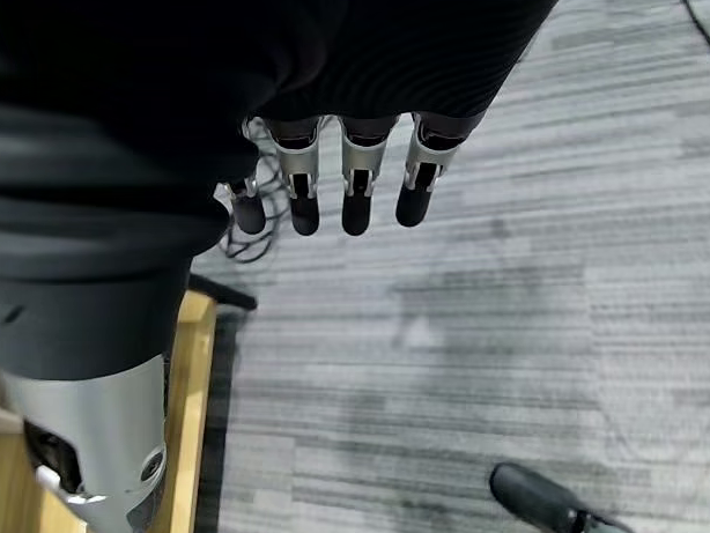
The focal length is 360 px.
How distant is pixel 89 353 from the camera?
0.190 feet

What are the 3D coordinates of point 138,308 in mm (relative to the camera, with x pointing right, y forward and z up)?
(-37, 60, -7)

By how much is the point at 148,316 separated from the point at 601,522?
659 mm

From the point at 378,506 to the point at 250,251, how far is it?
0.539 meters

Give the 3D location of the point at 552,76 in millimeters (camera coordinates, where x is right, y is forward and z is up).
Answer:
(361, 710, 348)

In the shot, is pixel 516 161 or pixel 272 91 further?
pixel 516 161

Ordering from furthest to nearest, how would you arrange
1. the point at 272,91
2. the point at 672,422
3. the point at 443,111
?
the point at 672,422 → the point at 443,111 → the point at 272,91

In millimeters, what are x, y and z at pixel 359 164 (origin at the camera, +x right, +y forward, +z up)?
(1, 151, 41)

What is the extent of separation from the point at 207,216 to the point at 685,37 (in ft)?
3.064

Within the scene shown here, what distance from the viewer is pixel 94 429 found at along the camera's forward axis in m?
0.064

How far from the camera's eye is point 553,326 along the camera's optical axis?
0.595 metres

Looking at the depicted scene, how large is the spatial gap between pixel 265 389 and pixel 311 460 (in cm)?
15.4

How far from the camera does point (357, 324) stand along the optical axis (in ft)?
2.201

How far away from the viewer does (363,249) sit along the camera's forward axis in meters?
0.711

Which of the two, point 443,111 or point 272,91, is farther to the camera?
point 443,111

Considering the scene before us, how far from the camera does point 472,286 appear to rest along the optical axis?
25.16 inches

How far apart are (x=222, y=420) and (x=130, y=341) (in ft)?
2.357

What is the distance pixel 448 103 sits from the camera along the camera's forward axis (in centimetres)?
8.7

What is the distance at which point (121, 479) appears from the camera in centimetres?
7.1

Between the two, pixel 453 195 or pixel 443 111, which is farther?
pixel 453 195

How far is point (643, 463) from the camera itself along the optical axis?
52.0 centimetres

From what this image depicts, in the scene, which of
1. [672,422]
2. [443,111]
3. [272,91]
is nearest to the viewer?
[272,91]

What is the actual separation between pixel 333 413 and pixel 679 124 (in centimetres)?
75.2
